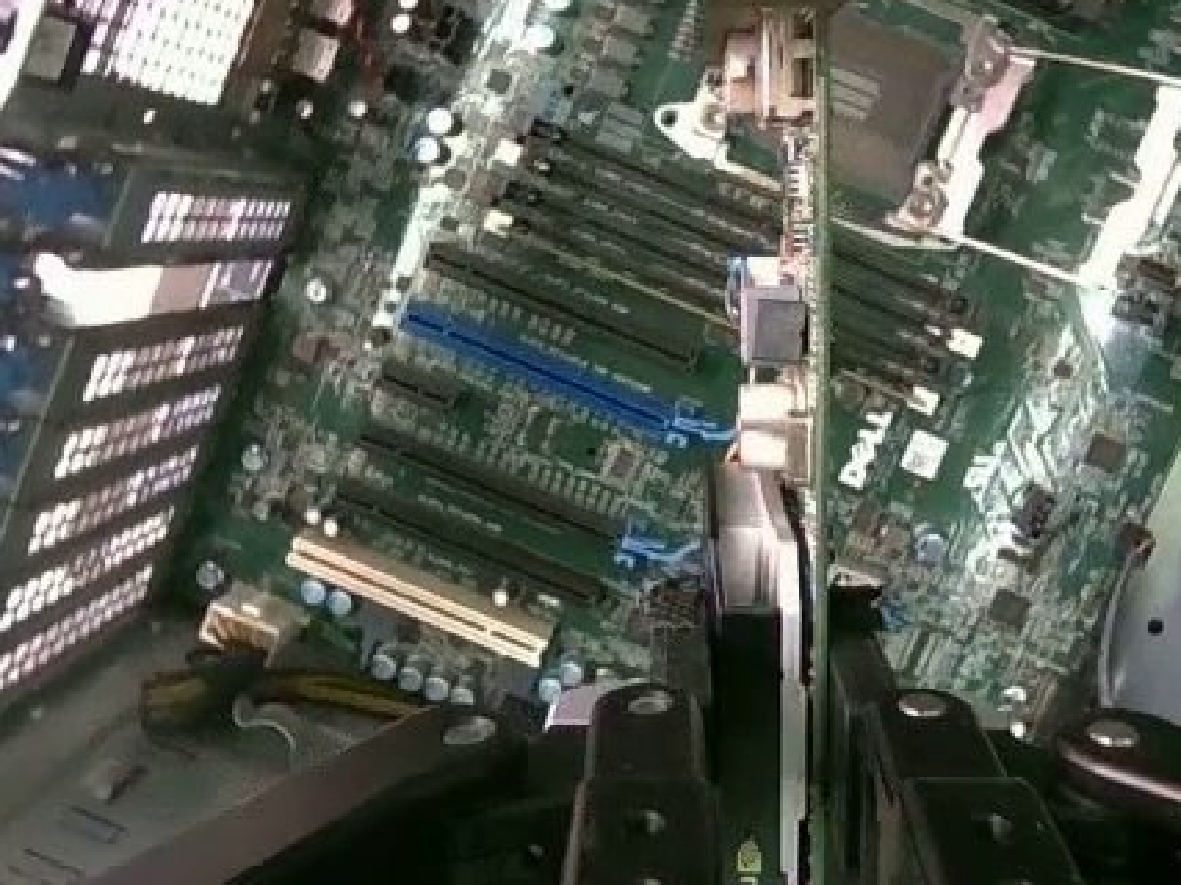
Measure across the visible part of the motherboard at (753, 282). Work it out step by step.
True size ≈ 29.6 cm
Opposite edges: (305, 92), (1171, 459)
Size in the image = √((1171 - 305)² + (459 - 92)²) = 941 px
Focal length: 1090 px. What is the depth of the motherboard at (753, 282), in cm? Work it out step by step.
Distance from the camera = focal length · true size / size in the image = 1090 · 29.6 / 941 = 34.3 cm
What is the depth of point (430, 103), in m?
0.340
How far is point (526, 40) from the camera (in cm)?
33.7
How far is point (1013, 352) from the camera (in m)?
0.343
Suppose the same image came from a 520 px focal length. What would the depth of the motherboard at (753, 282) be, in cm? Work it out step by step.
Distance from the camera = focal length · true size / size in the image = 520 · 29.6 / 941 = 16.4 cm
